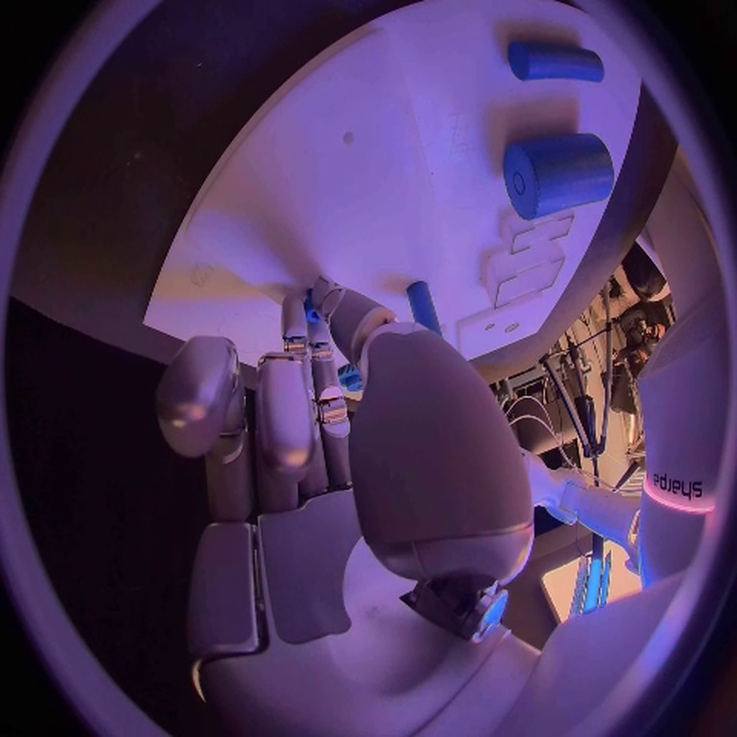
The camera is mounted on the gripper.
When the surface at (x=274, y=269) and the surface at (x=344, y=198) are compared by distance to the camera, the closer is the surface at (x=344, y=198).
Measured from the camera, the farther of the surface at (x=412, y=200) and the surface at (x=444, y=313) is the surface at (x=444, y=313).
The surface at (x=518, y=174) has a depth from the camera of 7 centimetres.
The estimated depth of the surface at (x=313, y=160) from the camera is 7 centimetres.
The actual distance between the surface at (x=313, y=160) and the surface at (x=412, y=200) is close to 5 centimetres.
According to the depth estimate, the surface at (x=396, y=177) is 8 centimetres from the camera.
